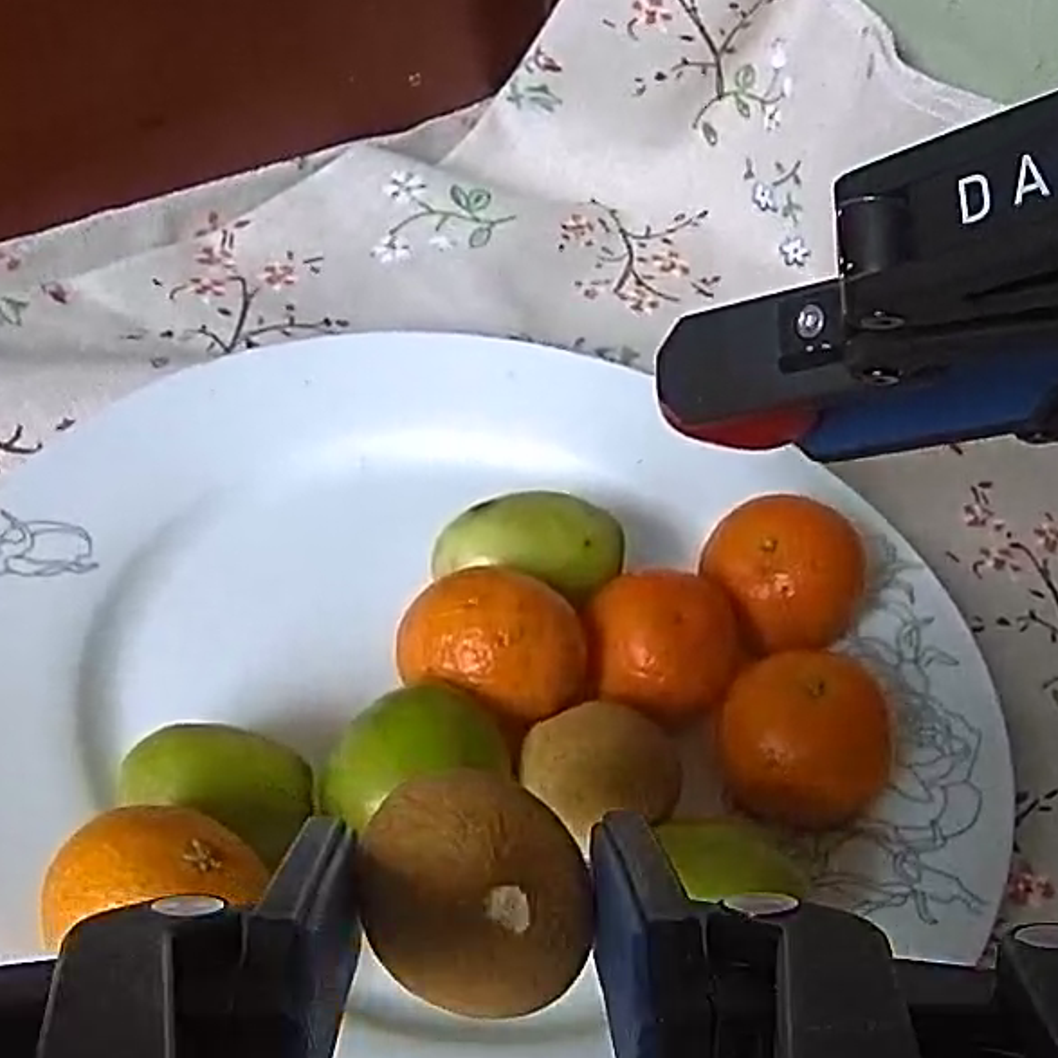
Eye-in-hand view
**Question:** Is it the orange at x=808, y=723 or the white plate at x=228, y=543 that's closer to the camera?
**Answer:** the orange

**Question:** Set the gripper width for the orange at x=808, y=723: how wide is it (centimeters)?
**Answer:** 3.2 cm

